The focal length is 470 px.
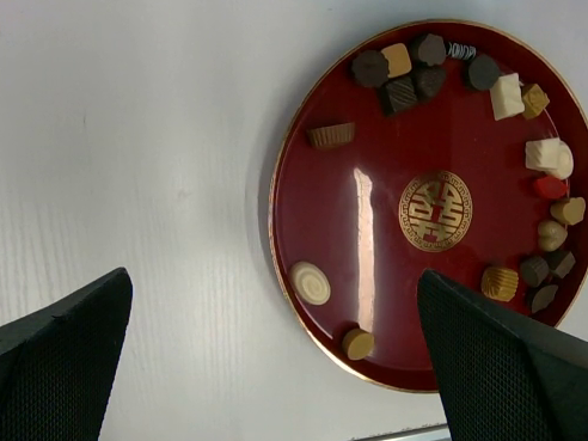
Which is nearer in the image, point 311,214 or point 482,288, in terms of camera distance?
point 311,214

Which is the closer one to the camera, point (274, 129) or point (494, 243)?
point (274, 129)

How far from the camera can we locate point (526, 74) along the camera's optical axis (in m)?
0.40

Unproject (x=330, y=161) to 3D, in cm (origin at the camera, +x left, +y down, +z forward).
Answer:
(-2.8, -4.6, 37.0)

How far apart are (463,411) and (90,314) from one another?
9.6cm

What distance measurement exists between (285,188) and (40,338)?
0.28m

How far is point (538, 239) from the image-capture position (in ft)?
1.41

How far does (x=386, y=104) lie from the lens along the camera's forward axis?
37.0 centimetres

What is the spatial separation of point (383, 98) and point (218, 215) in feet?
0.52

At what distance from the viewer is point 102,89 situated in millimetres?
326

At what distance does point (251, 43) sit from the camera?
351 mm

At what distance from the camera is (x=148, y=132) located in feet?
1.10

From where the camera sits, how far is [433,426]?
423 millimetres

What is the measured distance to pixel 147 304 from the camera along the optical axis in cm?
34.6

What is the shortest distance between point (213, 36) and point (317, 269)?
0.629 ft

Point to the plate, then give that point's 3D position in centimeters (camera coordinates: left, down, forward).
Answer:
(379, 246), at (-7.0, 2.2, 38.8)

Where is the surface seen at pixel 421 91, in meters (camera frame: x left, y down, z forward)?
(-0.100, -0.101, 0.371)
